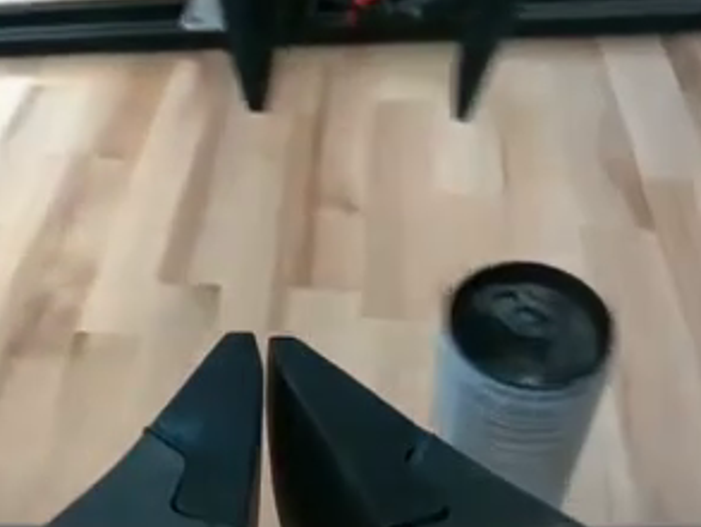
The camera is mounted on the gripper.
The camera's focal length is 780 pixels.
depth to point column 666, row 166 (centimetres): 57.0
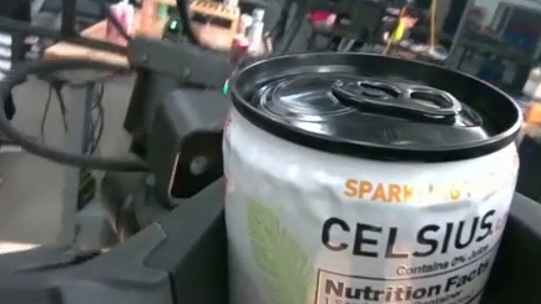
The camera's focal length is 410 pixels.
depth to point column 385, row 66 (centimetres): 8.7
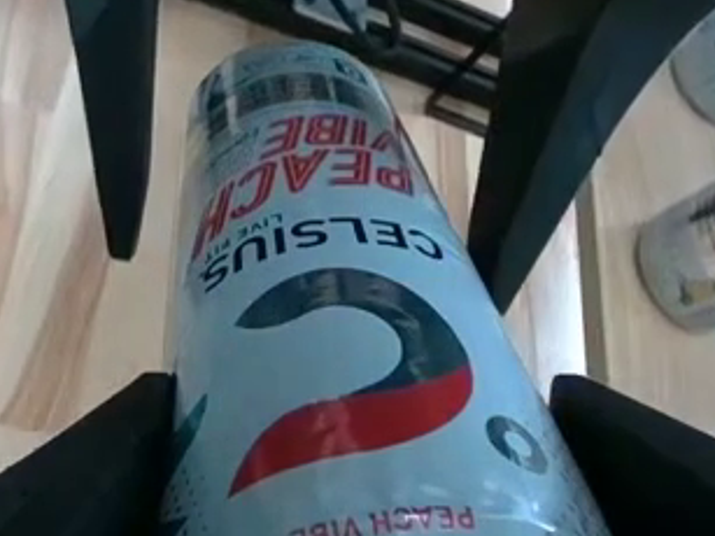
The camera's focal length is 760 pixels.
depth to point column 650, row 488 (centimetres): 8.3
